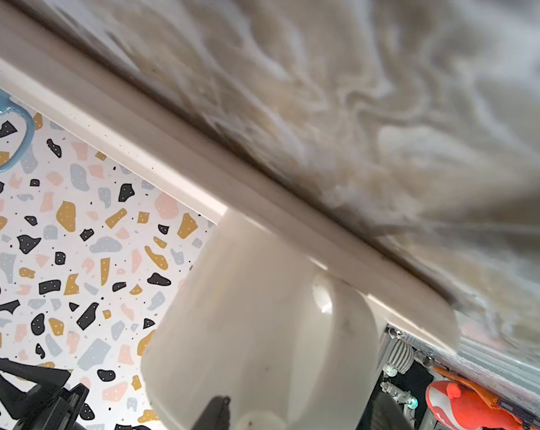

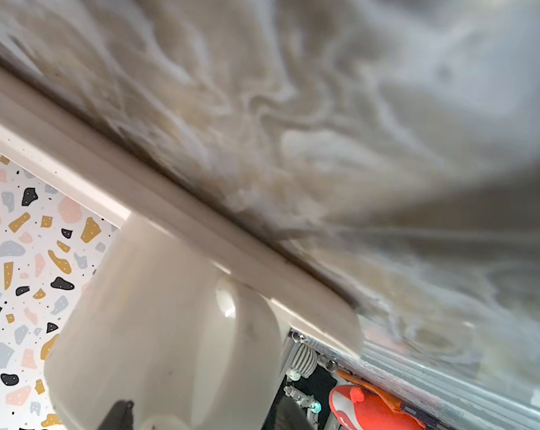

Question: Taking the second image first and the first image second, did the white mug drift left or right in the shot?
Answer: right

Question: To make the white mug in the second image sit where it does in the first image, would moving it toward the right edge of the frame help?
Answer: yes

